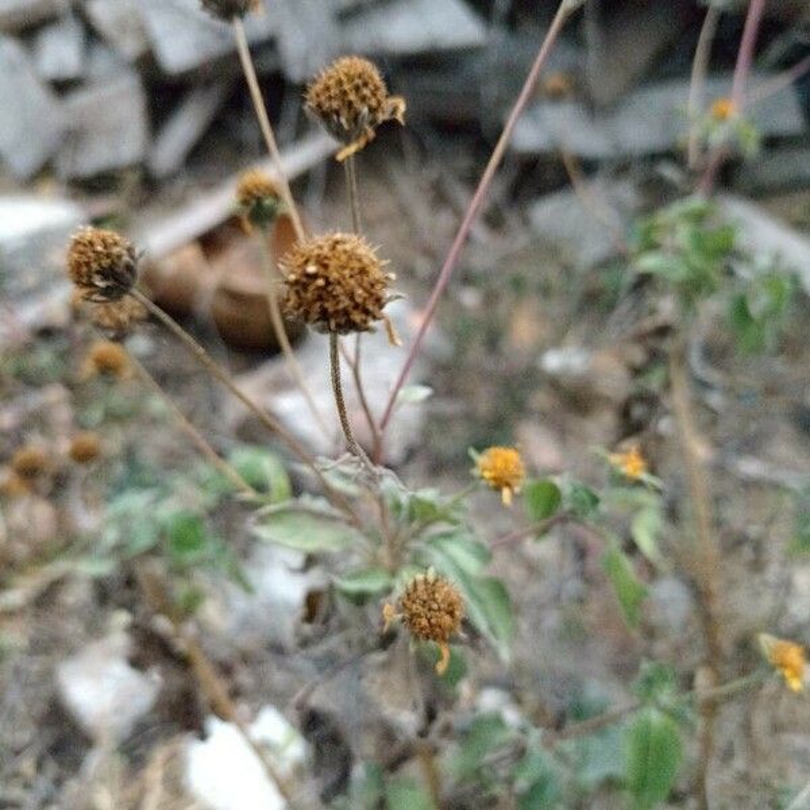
Okay, how far behind the dried flower head at (335, 284) does the plant stalk at (266, 124) sit? -> 0.043 m
Depth estimate for the fuzzy stem at (359, 336), please. -> 0.246 m
Which is at a greater distance from the camera, the spot at (361, 278) or the green leaf at (474, 587)? -> the green leaf at (474, 587)
Tell me how far into the scene the spot at (326, 613) sits, measured from the camera. -> 0.289 m
I want the depth gap: how far behind the spot at (344, 247) is the spot at (11, 610)? -> 0.124 m
